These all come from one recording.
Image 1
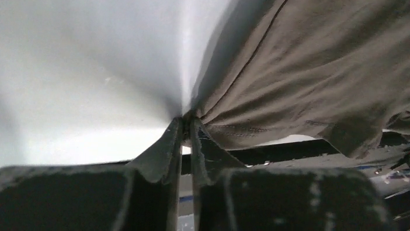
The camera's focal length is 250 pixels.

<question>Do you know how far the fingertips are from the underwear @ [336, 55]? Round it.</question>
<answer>From the end effector fingertips to the underwear @ [336, 55] it is 9 cm.</answer>
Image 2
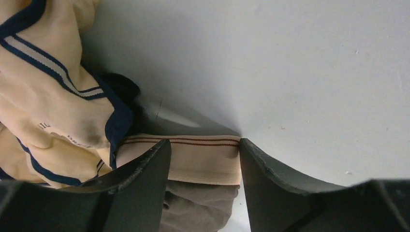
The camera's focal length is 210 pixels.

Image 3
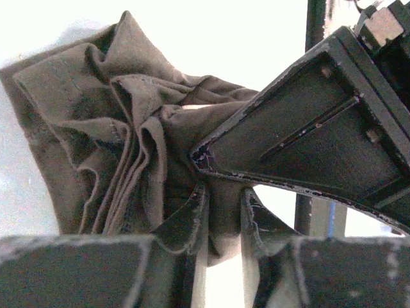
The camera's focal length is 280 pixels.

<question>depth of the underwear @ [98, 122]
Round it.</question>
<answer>Looking through the camera, the underwear @ [98, 122] is about 10 cm away.</answer>
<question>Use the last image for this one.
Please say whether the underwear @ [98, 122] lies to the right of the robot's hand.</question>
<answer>nope</answer>
